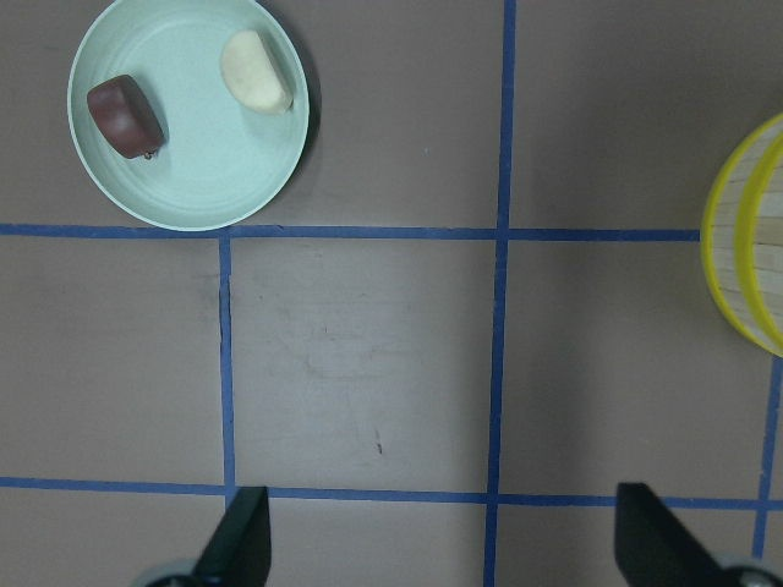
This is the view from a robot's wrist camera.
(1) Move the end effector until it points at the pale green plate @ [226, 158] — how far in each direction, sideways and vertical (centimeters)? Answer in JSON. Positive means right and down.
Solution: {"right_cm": -15.6, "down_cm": -14.0}
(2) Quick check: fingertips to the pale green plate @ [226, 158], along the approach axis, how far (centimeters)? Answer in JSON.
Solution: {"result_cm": 33.8}
